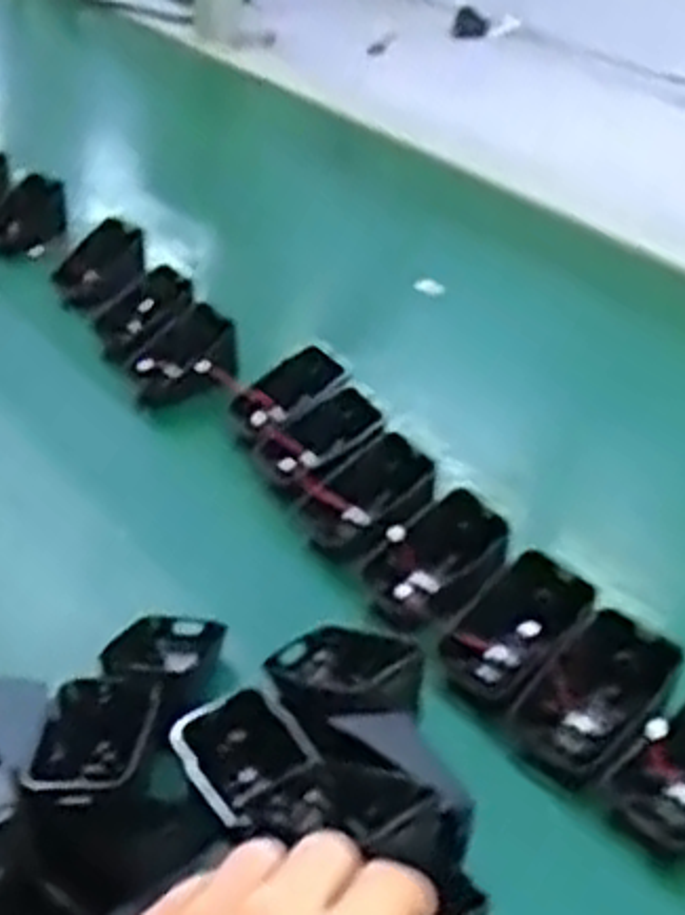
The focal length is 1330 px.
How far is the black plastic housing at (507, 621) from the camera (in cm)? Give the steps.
Opposite edges: (567, 569), (459, 695)
Physical size ≈ 7.2 cm
Apparent size = √((567 - 459)² + (695 - 569)²) = 166 px
Depth = focal length · physical size / apparent size = 1330 · 7.2 / 166 = 57.7 cm
